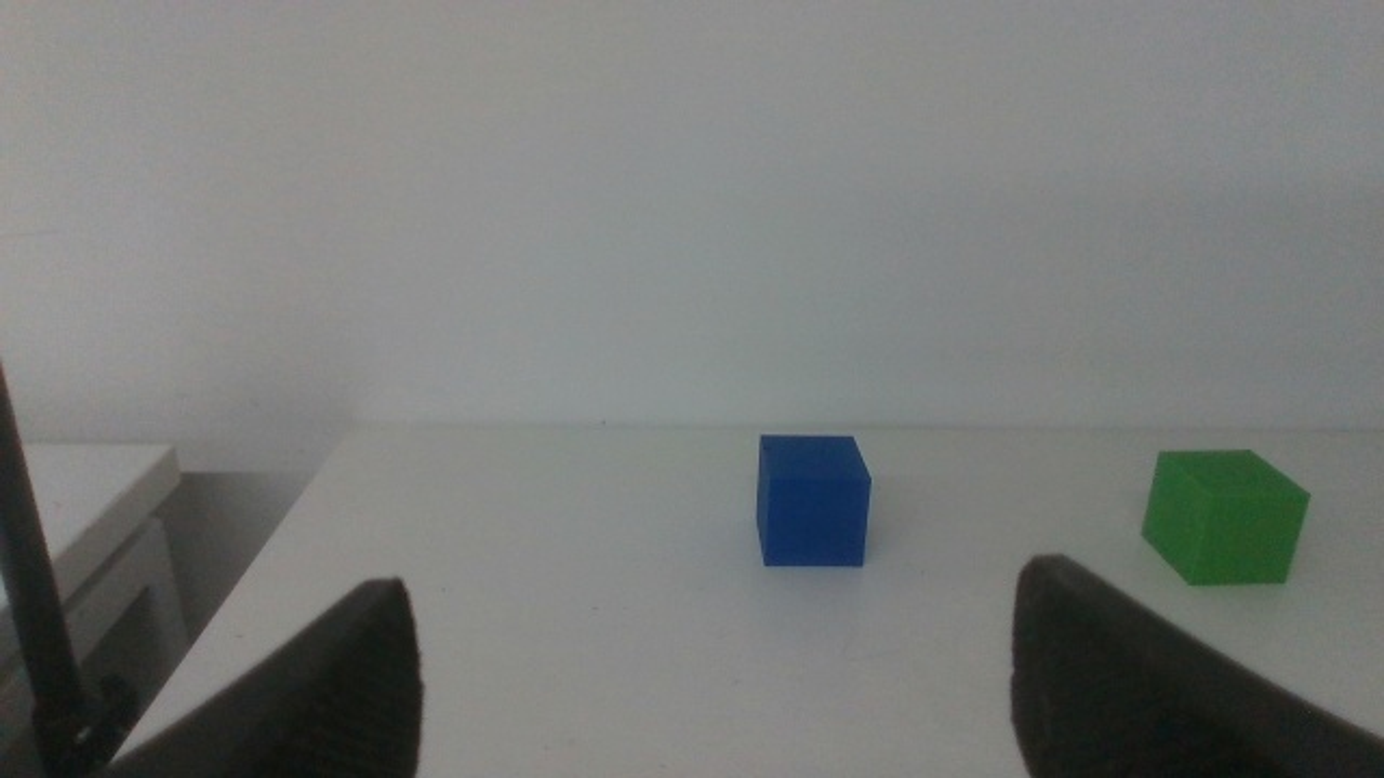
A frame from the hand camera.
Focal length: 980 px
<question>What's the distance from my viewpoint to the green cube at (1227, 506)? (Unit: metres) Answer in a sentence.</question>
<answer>The green cube at (1227, 506) is at a depth of 0.467 m.</answer>
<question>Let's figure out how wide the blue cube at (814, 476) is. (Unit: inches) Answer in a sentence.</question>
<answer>The breadth of the blue cube at (814, 476) is about 2.2 in.</answer>
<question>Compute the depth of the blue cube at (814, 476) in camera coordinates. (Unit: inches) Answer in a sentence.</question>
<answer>The range from the camera to the blue cube at (814, 476) is 19.0 in.</answer>
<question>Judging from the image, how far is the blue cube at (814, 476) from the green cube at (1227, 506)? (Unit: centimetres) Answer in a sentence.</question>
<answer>The real-world distance between the blue cube at (814, 476) and the green cube at (1227, 506) is approximately 19.5 cm.</answer>
